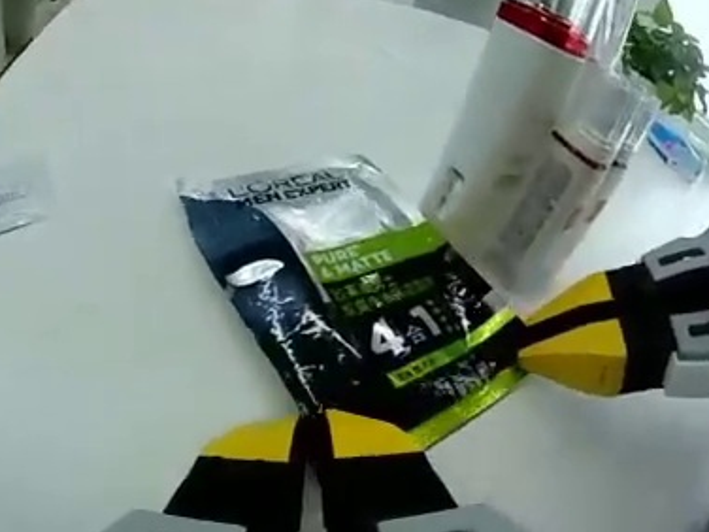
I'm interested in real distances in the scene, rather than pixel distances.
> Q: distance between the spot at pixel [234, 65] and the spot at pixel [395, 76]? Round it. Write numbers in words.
seventeen centimetres
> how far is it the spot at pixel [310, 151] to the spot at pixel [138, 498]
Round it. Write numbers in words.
twenty centimetres
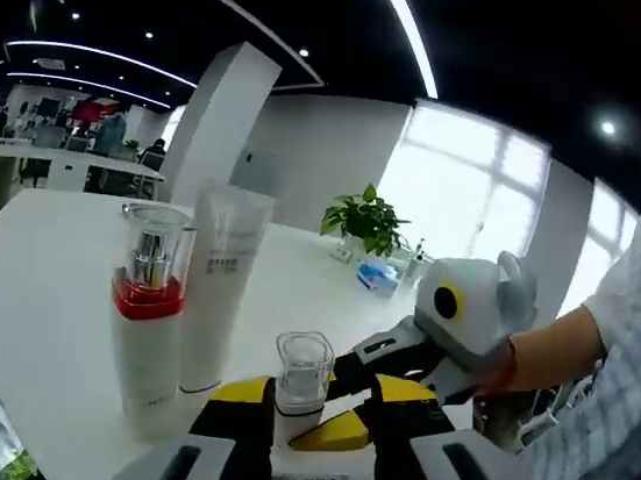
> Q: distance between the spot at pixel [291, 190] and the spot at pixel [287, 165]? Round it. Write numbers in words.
thirty-seven centimetres
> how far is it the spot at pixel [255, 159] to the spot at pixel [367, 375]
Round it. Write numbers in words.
three hundred seventy-one centimetres
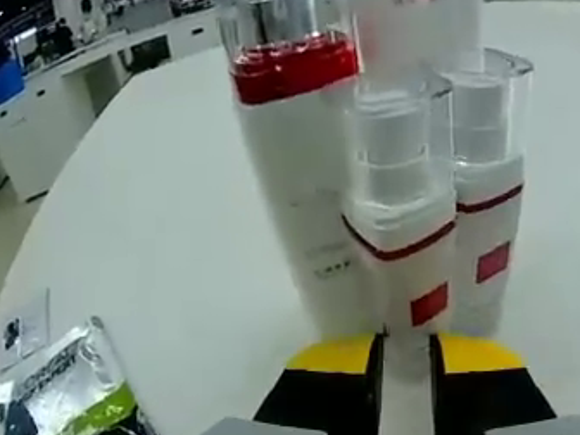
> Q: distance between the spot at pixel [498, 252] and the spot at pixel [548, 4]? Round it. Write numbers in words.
one hundred eighteen centimetres
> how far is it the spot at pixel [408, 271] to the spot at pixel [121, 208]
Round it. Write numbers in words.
twenty-eight centimetres
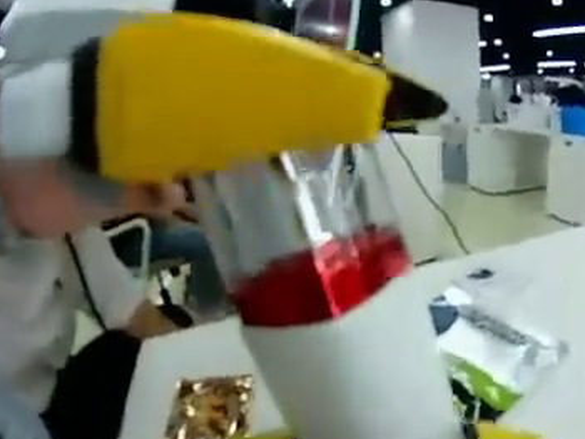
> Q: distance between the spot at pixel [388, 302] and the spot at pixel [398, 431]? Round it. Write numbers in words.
three centimetres
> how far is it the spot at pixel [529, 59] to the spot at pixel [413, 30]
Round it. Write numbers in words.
two hundred thirty centimetres
